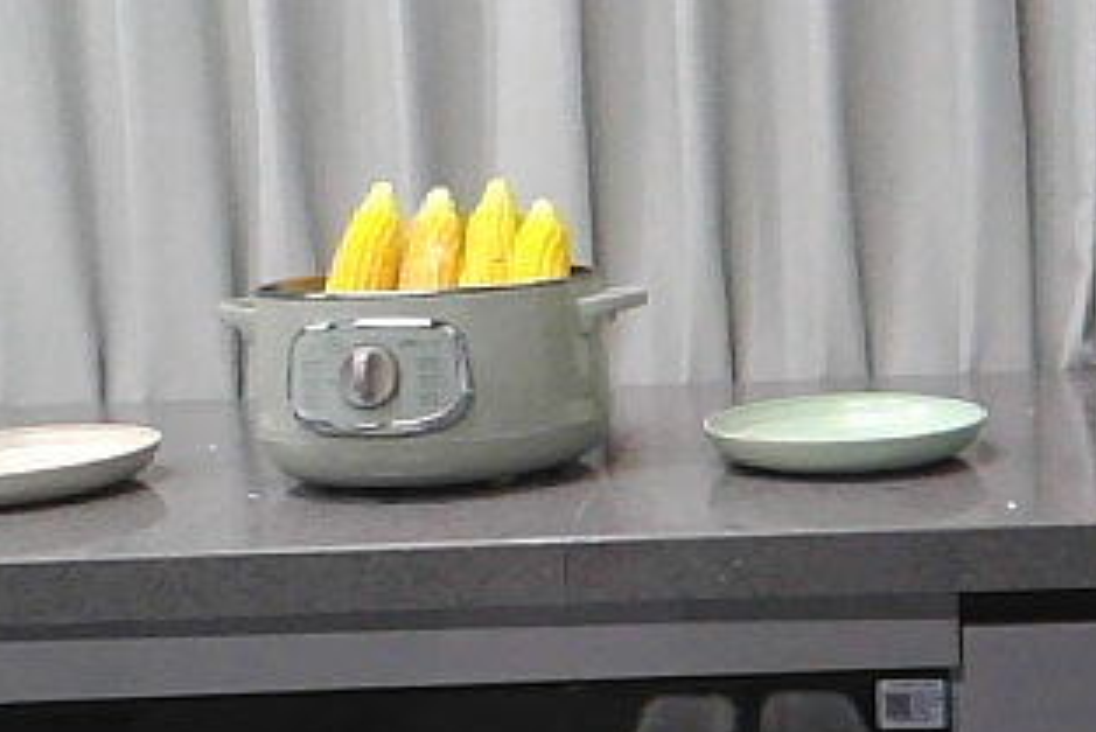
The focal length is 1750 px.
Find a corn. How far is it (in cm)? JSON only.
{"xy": [369, 253], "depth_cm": 125.5}
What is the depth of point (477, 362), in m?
1.11
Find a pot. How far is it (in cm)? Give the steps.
Location: (460, 383)
Edge pixels: (245, 384), (609, 375)
Apparent span = sqrt((609 - 245)^2 + (384 - 375)^2) = 364 px
Physical span ≈ 24.0 cm
Depth = focal length * physical span / apparent span = 1750 * 24.0 / 364 = 115.4 cm
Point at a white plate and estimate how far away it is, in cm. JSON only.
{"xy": [1, 464], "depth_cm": 126.1}
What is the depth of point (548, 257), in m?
1.24
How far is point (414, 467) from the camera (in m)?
1.11
